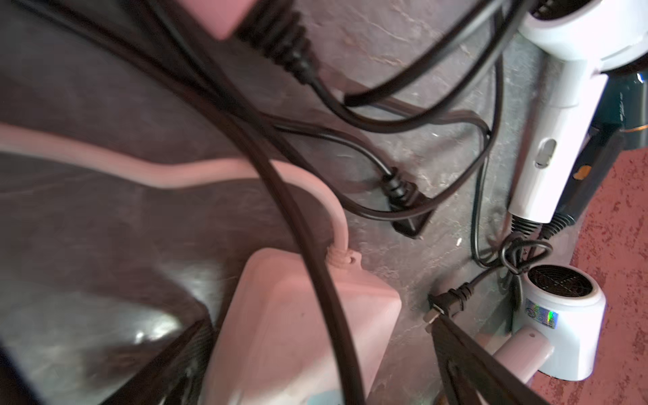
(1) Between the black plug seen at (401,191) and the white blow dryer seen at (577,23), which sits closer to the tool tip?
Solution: Should be the black plug.
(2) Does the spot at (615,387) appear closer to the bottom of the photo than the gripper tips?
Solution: Yes.
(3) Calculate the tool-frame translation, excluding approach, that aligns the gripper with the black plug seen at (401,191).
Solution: It's 45 mm right and 35 mm up.
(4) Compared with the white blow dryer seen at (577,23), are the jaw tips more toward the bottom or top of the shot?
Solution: The jaw tips are nearer the bottom of the shot than the white blow dryer seen at (577,23).
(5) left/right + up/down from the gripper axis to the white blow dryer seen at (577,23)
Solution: Move 165 mm right and 118 mm up.
